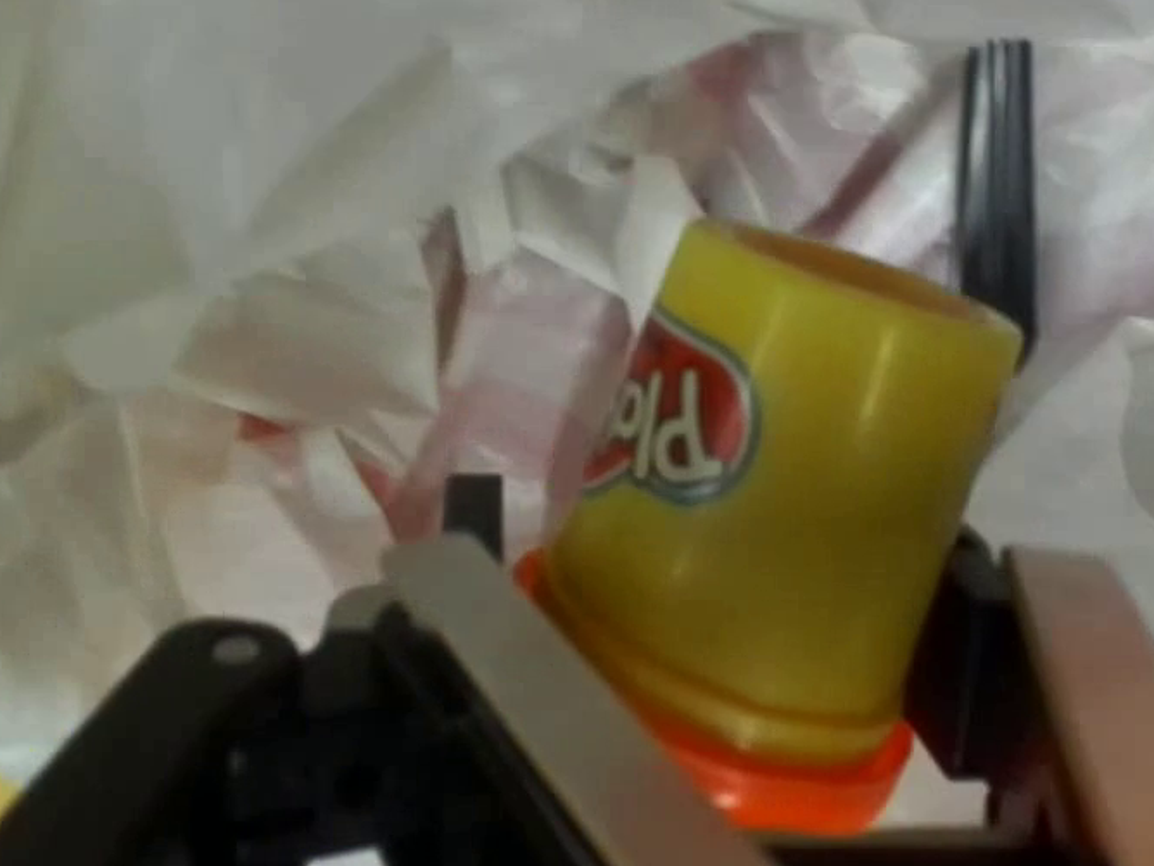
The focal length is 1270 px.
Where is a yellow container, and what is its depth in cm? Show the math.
Pixel: (807, 471)
Edges: (586, 471), (935, 583)
Apparent span = sqrt((935 - 586)^2 + (583 - 471)^2) = 367 px
Physical span ≈ 4.0 cm
Depth = focal length * physical span / apparent span = 1270 * 4.0 / 367 = 13.8 cm
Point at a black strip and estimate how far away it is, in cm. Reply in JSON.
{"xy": [997, 194], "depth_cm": 23.8}
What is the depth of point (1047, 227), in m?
0.246
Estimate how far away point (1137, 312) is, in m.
0.248
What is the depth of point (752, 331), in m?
0.131
